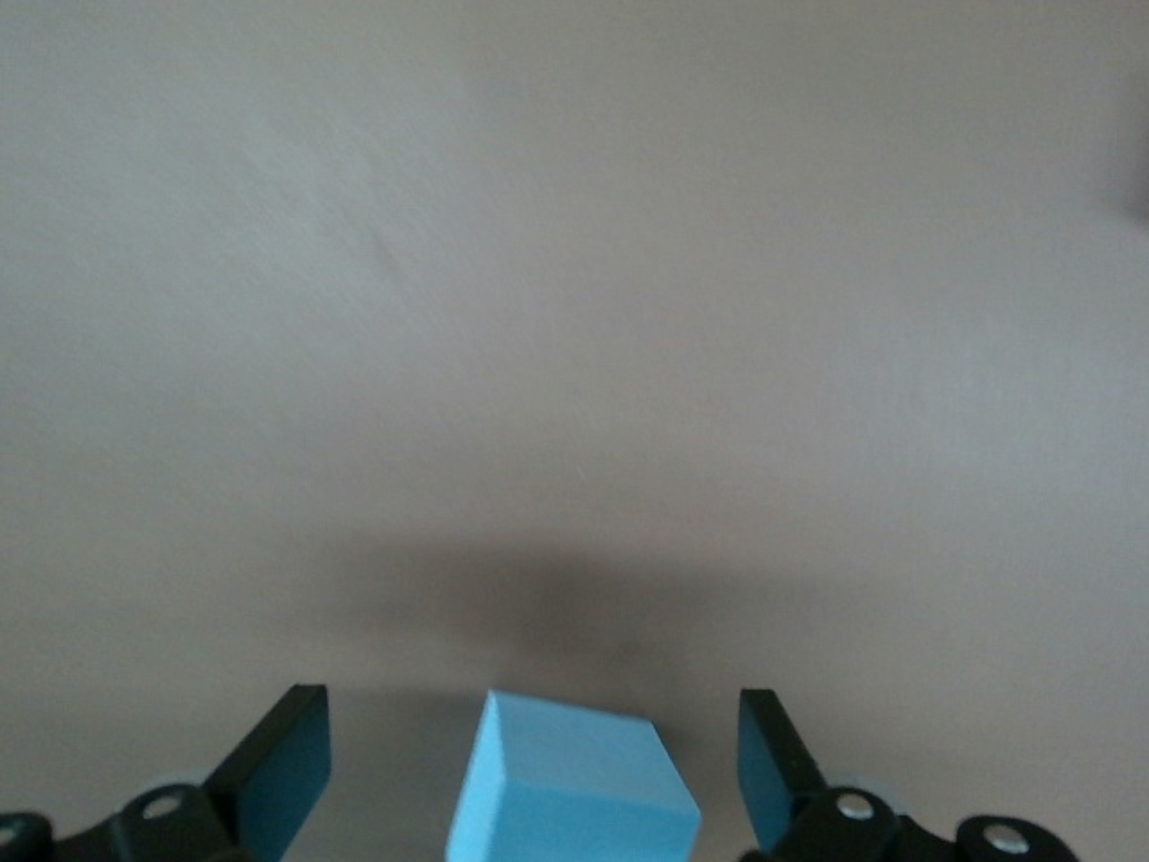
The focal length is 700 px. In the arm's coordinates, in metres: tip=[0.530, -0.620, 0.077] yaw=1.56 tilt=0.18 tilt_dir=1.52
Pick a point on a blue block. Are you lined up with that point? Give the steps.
Blue block: pixel (575, 782)
Spot straight below the gripper: (509, 597)
Error right in the image: about 0.011 m
Error up in the image: about -0.030 m
Image right, in the arm's axes = (cos(yaw), sin(yaw)) = (cos(1.56), sin(1.56)) = (0.011, 1.000)
Image up, in the arm's axes = (-sin(yaw), cos(yaw)) = (-1.000, 0.011)
Move = error right * image right + error up * image up = 0.011 * (0.011, 1.000) + (-0.030) * (-1.000, 0.011) = (0.030, 0.011) m
New position = tip + move = (0.530, -0.620) + (0.030, 0.011) = (0.560, -0.609) m
Length of the move = sqrt(0.030^2 + 0.011^2) = 0.032 m
Lined up (within 0.02 m)? 0.032 >= 0.02, so no
